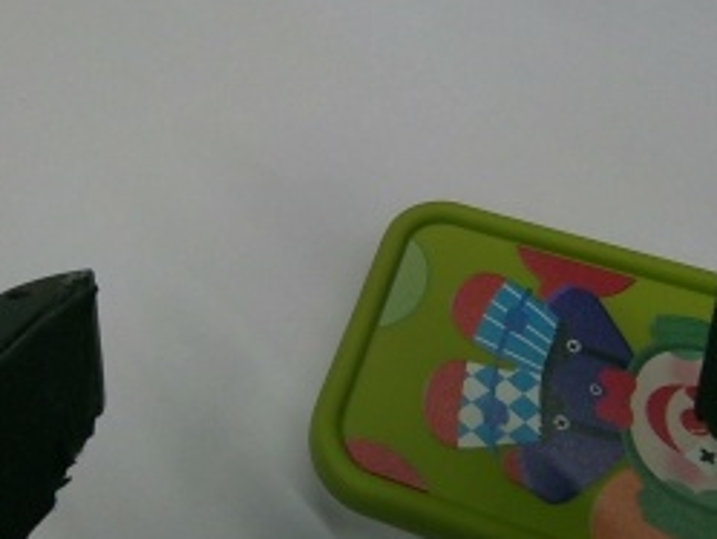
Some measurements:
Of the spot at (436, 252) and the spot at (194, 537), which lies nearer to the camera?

The spot at (194, 537)

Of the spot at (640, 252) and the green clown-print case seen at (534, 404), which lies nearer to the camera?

The green clown-print case seen at (534, 404)

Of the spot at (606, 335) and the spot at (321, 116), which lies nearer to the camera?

The spot at (606, 335)

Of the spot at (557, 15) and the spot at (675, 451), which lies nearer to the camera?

The spot at (675, 451)

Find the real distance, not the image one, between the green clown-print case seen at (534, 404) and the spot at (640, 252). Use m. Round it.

0.06 metres

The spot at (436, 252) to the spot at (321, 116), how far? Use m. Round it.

0.06 metres

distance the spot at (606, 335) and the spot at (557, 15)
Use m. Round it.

0.13 metres

